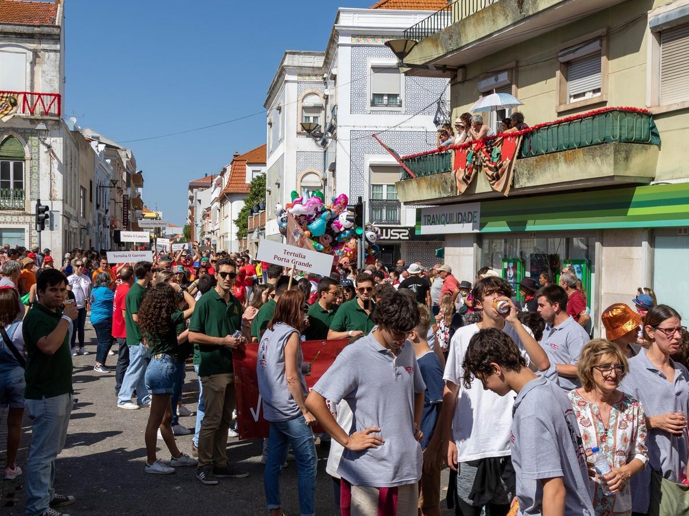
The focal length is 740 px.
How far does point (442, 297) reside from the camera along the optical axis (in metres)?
9.23

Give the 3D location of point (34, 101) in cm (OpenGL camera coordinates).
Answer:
(-1457, 736, -3481)

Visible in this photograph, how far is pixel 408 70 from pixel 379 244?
11243mm

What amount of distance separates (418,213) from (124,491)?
15.0m

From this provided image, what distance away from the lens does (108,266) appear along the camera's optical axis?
60.9 ft

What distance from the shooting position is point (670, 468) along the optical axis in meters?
4.44

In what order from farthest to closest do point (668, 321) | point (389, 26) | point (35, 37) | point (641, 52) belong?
point (35, 37) → point (389, 26) → point (641, 52) → point (668, 321)

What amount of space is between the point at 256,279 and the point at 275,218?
2599 centimetres

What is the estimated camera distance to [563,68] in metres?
15.1

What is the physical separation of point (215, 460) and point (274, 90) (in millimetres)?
39871

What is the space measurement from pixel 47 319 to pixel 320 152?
109ft

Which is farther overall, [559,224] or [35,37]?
[35,37]

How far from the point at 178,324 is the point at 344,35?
24.8m

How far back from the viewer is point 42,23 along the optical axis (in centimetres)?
3612

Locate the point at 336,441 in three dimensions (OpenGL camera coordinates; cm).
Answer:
(-5, -111, -445)

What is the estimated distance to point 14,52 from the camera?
35500 mm

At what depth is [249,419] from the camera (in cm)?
724

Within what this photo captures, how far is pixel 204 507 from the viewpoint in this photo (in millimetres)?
6231

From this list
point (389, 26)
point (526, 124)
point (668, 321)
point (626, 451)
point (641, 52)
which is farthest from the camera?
point (389, 26)

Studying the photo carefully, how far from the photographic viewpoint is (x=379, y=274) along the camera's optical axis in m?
15.6

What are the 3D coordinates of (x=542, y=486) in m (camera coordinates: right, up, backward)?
(0.90, -1.04, -3.35)

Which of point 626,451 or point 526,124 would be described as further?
point 526,124

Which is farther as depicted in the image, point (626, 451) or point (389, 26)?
point (389, 26)
